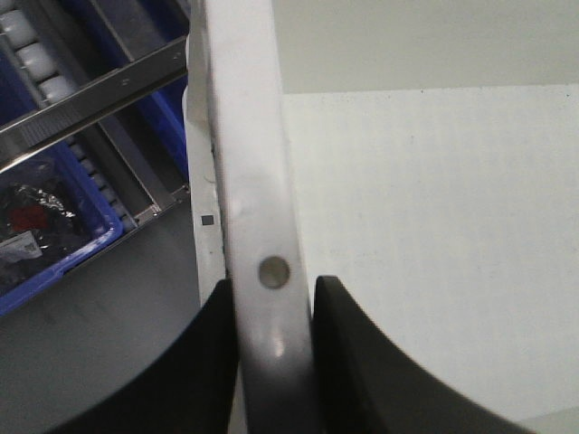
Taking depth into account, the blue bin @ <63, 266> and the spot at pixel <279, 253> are 796 mm apart.
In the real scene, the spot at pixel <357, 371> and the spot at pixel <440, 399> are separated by 14 mm, point to point.
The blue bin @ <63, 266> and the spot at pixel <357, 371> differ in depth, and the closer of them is the spot at pixel <357, 371>.
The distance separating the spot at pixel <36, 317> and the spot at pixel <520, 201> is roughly 1086 mm.
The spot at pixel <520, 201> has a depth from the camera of 355 mm.
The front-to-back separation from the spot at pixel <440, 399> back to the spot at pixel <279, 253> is 22 mm.
